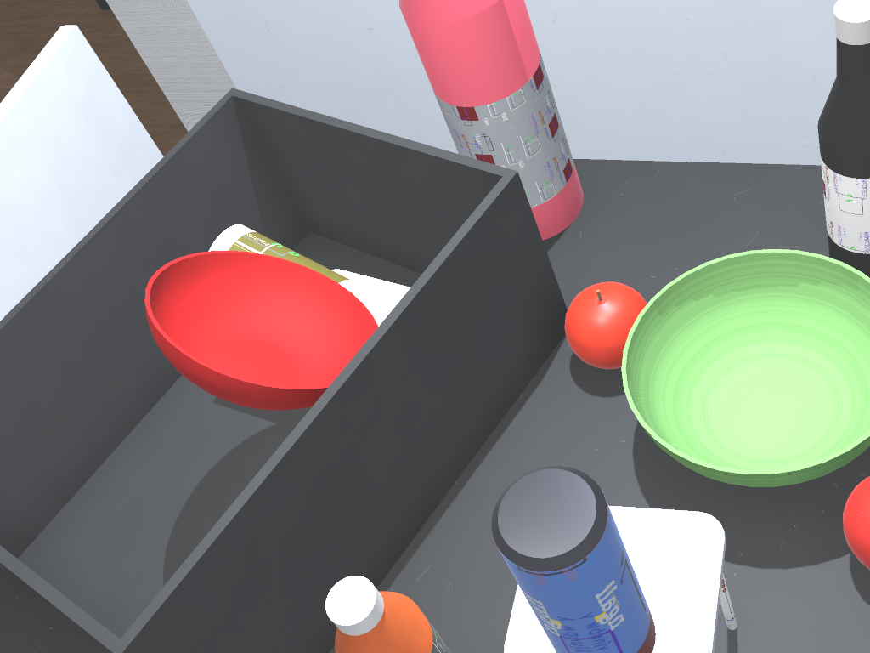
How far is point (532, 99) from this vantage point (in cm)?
88.5

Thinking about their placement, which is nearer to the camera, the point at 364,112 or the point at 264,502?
the point at 264,502

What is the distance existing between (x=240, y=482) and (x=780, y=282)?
439mm

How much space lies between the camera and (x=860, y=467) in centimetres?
76.3

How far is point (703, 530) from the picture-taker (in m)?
0.632

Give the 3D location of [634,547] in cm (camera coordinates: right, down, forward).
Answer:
(11.0, 12.2, 63.9)

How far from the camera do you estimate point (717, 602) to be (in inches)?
23.84

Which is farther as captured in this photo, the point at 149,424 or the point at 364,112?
the point at 364,112

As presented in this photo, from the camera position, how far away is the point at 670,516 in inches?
25.35

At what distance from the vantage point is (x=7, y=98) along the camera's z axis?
1101 mm

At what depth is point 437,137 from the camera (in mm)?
1271

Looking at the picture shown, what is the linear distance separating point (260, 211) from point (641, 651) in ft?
1.892

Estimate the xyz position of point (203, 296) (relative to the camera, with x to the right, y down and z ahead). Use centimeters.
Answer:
(-16.6, -2.2, 83.1)

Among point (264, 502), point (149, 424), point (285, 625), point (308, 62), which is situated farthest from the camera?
point (308, 62)

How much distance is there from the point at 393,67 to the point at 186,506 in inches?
20.72

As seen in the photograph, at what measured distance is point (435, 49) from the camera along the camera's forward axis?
84.2 centimetres

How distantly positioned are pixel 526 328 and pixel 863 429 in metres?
0.247

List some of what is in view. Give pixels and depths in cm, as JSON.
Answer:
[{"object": "can", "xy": [572, 563], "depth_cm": 49.8}]
